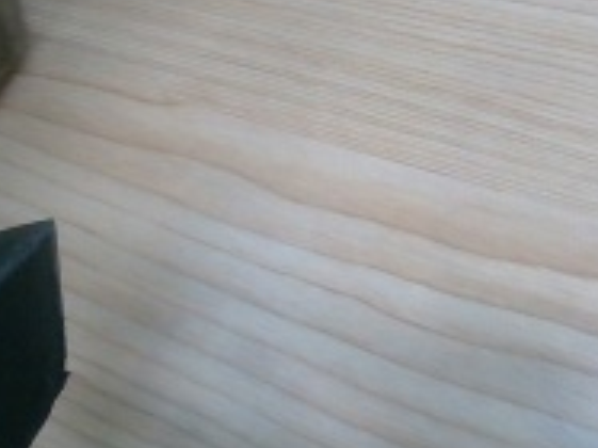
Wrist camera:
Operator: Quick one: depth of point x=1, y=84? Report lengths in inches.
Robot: 7.2 inches
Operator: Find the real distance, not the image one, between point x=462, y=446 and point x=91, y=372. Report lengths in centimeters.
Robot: 7.0 centimeters
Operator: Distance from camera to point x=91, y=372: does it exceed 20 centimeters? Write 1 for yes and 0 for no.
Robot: 0
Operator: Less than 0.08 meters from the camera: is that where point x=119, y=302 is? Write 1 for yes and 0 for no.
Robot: 0
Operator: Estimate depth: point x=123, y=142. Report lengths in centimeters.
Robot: 16.9 centimeters
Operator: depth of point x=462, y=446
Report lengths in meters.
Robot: 0.124 meters
